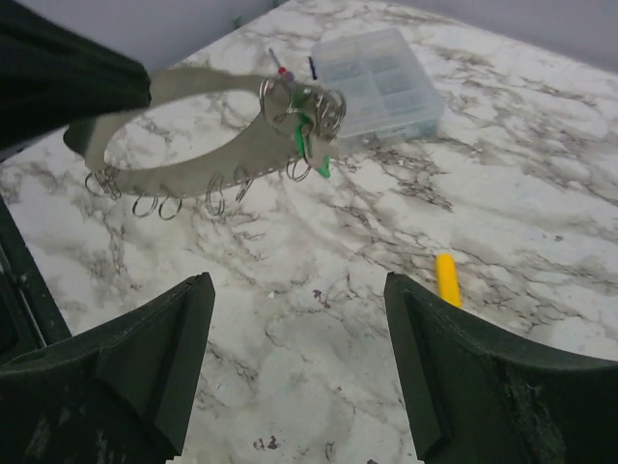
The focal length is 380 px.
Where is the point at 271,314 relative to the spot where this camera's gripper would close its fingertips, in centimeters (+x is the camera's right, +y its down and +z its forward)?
(-3.3, 5.8, 21.9)

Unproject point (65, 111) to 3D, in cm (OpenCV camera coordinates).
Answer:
(-10.4, -5.2, 15.8)

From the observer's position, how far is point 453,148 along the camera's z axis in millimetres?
460

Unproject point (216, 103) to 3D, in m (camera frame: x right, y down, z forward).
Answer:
(-0.147, -0.202, 0.582)

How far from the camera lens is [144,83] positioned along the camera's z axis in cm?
16.5

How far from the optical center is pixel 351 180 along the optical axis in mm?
453

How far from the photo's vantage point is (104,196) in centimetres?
49.8

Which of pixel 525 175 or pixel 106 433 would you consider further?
pixel 525 175

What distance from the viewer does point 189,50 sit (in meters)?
0.734

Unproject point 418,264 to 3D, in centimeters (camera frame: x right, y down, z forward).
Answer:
(10.6, 2.9, 37.6)

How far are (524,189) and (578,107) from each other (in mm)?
163

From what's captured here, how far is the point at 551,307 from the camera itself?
0.333 metres

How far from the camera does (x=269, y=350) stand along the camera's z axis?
34.8 cm

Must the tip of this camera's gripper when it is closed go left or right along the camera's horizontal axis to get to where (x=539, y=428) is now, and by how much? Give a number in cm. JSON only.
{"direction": "right", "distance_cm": 3.9}

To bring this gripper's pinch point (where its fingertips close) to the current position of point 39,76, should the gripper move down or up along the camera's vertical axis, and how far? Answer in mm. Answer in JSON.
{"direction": "up", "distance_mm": 77}

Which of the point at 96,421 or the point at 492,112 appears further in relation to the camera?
the point at 492,112

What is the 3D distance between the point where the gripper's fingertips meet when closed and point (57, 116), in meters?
0.124

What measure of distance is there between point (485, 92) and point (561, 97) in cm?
9.3

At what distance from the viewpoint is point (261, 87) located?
180 millimetres

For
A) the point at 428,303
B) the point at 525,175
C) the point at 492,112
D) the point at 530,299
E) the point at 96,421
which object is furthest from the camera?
the point at 492,112

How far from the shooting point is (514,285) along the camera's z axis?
0.350m

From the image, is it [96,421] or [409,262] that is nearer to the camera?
[96,421]

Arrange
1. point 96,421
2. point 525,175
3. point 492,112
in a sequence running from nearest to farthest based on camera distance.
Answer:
point 96,421 → point 525,175 → point 492,112

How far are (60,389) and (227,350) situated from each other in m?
0.306

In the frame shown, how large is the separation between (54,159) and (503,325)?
631 mm

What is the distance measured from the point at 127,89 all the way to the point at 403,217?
312 mm

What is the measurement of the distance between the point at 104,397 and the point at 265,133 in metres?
0.158
